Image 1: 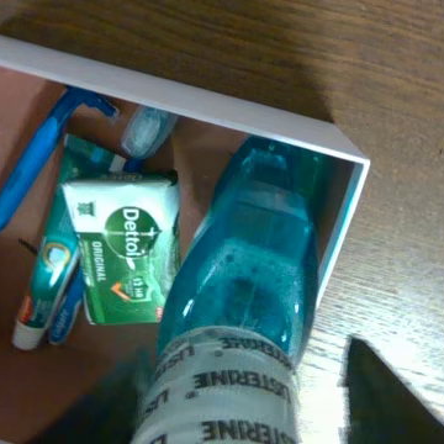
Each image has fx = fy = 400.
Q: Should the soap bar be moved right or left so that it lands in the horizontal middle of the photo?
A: right
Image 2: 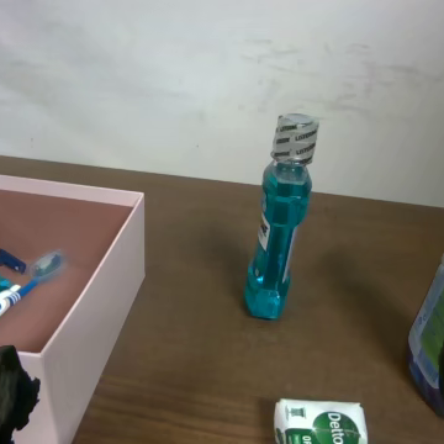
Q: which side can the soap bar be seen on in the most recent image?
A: right
